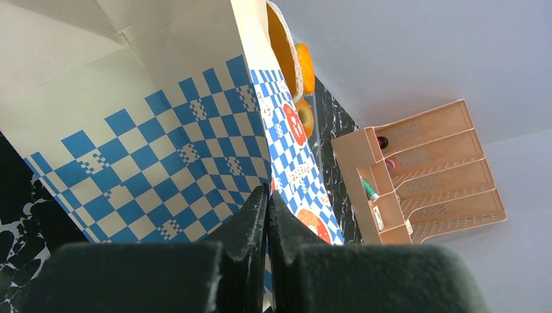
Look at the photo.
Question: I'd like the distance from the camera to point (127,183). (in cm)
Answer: 18.5 cm

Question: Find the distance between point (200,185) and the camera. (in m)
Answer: 0.207 m

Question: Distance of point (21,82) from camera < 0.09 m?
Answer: no

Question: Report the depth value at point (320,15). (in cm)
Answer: 62.7 cm

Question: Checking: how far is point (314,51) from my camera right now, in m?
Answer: 0.705 m

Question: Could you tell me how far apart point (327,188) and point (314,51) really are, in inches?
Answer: 13.6 in

